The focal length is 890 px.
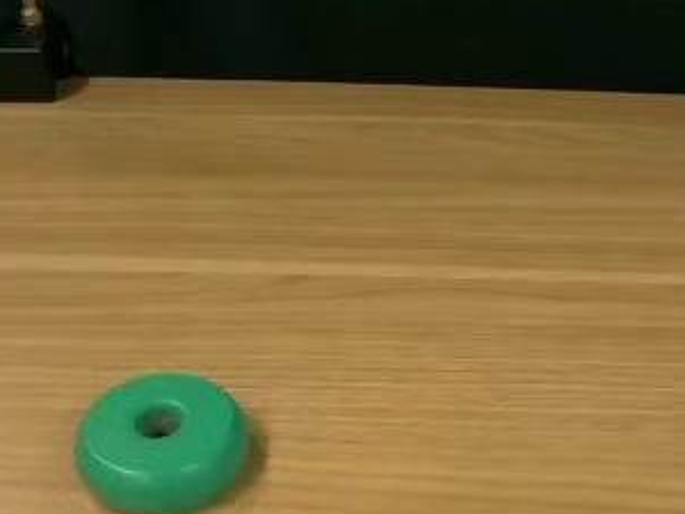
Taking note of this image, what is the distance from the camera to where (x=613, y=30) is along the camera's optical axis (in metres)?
0.682

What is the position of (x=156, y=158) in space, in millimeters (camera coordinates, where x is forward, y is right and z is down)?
(516, -106, -55)

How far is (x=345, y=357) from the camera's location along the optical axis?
1.191 ft

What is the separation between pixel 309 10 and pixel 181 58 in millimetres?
114

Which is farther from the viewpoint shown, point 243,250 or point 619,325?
point 243,250

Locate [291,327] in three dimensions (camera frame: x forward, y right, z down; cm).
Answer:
(38.0, -2.2, 3.1)

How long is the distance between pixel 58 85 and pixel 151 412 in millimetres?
353

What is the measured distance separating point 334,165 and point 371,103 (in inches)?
3.61

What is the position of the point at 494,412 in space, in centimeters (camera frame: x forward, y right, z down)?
(33.4, 5.8, 6.0)

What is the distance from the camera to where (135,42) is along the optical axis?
2.418 ft

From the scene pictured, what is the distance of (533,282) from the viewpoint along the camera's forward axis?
16.18 inches

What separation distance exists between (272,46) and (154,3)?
0.098 metres

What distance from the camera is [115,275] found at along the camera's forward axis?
0.413 metres

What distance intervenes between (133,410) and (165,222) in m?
0.166

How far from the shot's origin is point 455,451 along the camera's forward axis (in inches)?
12.47

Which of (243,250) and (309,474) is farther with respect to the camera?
(243,250)

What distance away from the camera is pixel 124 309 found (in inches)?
15.34

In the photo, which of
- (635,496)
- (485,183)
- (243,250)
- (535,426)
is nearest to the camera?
(635,496)

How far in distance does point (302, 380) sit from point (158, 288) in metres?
0.093

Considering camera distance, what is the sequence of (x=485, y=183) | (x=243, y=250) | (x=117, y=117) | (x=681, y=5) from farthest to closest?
(x=681, y=5) → (x=117, y=117) → (x=485, y=183) → (x=243, y=250)

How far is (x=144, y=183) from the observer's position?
48.9 cm

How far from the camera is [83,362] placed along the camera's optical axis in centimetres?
36.0
